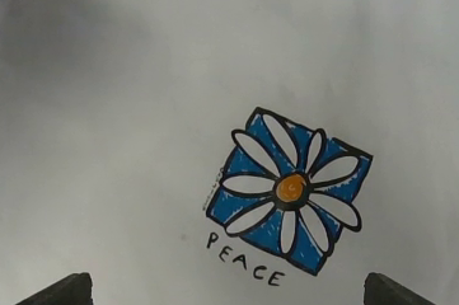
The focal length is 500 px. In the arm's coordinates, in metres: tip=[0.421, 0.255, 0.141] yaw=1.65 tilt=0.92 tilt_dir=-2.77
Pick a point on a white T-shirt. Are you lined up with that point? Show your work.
White T-shirt: at (336, 95)
Spot straight below the gripper: (310, 259)
Gap right in the picture ≈ 0.014 m
Gap up in the picture ≈ 0.083 m
Picture right, in the arm's axes = (cos(yaw), sin(yaw)) = (cos(1.65), sin(1.65)) = (-0.079, 0.997)
Picture up, in the arm's axes = (-sin(yaw), cos(yaw)) = (-0.997, -0.079)
Move = gap right · picture right + gap up · picture up = 0.014 · (-0.079, 0.997) + 0.083 · (-0.997, -0.079) = (-0.084, 0.007) m
Goal = tip + move = (0.421, 0.255) + (-0.084, 0.007) = (0.337, 0.262) m
Length of the move = √((-0.084)² + 0.007²) = 0.084 m
Lined up (within 0.02 m)? 0.084 ≥ 0.02, so no
